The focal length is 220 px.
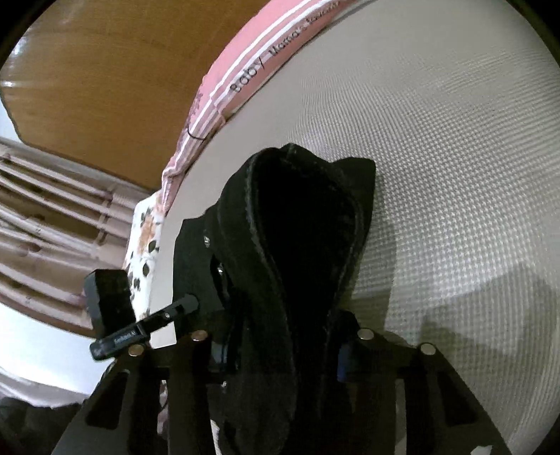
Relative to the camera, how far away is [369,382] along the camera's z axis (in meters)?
0.050

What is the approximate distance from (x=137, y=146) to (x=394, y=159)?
3.472 ft

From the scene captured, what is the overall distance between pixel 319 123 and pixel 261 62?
10.43 inches

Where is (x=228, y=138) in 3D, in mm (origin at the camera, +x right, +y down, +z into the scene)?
(-103, -182, 408)

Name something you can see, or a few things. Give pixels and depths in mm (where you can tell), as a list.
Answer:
- bedcover (458, 173): 80 mm
- pants (302, 223)
- floral cloth (146, 241): 767 mm

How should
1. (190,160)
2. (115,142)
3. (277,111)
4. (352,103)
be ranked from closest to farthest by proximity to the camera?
(352,103), (277,111), (190,160), (115,142)

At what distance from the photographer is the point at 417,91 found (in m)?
0.108

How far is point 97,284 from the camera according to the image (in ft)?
0.637

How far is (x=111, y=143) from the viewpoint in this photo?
756 mm

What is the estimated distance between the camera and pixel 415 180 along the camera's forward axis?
0.329ft

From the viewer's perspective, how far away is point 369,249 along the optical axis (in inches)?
4.48

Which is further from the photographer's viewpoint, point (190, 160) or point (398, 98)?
point (190, 160)

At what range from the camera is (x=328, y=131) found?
0.171 meters

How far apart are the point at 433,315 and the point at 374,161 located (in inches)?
3.83

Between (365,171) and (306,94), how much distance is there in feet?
0.513

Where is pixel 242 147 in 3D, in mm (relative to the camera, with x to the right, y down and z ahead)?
(-60, -128, 326)

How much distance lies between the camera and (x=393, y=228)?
0.104 meters
